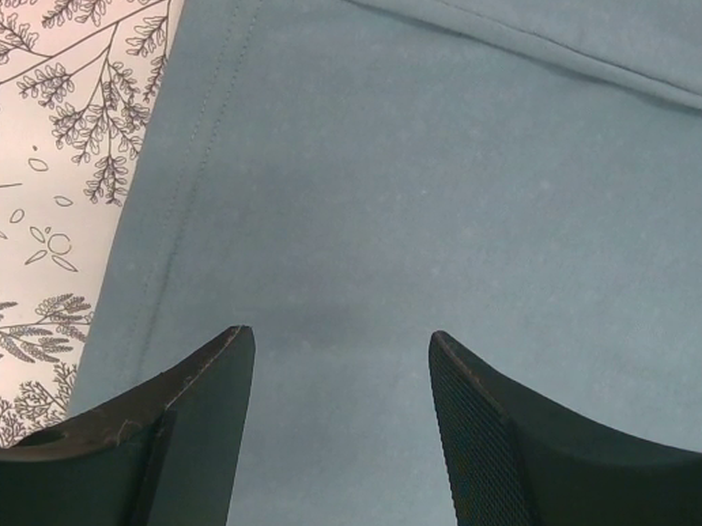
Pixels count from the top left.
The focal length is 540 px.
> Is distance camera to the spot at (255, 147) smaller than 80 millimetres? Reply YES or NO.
NO
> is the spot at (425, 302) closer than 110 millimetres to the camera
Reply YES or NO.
NO
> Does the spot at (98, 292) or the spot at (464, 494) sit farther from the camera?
the spot at (98, 292)
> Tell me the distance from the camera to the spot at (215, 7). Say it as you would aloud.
one hundred eighty-four millimetres
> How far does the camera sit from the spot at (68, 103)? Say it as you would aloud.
one hundred eighty-seven millimetres
